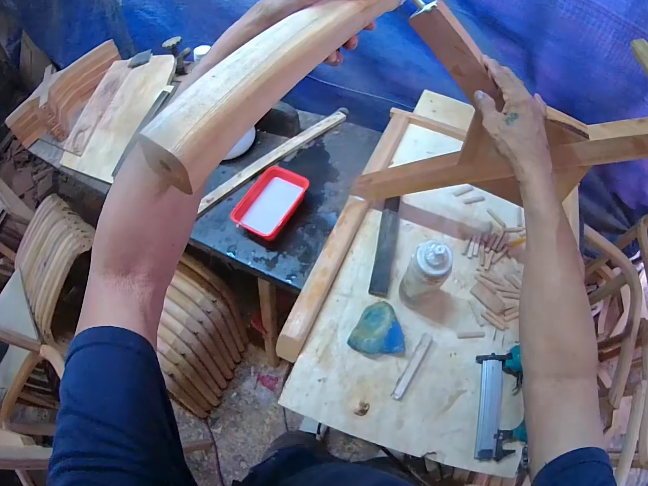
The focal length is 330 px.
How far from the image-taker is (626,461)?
1.545ft

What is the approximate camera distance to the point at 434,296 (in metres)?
0.619

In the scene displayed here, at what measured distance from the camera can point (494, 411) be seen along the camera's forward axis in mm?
490

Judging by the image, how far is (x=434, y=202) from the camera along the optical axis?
729mm

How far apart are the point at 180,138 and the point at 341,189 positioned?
2.090 ft

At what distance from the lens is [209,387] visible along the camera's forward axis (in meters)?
1.156

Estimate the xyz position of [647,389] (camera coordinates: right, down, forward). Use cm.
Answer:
(99.8, 45.6, 55.9)

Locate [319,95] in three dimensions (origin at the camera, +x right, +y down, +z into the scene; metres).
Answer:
(-0.025, -0.579, 1.208)

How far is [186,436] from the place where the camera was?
123.7 cm

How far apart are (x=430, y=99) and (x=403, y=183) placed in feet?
1.587

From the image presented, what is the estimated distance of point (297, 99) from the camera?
1.255 meters

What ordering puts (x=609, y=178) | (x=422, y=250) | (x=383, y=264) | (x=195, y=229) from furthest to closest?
(x=609, y=178) → (x=195, y=229) → (x=383, y=264) → (x=422, y=250)

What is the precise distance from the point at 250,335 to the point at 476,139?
4.265 feet

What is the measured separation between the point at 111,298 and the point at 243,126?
15.8cm

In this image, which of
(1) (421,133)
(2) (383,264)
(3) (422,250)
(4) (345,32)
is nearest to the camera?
(4) (345,32)

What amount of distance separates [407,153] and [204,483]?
5.112 ft

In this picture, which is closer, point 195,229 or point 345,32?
point 345,32

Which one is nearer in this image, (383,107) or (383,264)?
(383,264)

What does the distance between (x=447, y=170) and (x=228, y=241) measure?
0.491 metres

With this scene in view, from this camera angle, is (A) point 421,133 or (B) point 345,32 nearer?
(B) point 345,32

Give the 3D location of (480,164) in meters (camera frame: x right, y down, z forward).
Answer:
(0.254, -0.131, 0.484)

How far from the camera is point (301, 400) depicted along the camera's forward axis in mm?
550

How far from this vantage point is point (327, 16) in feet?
0.758
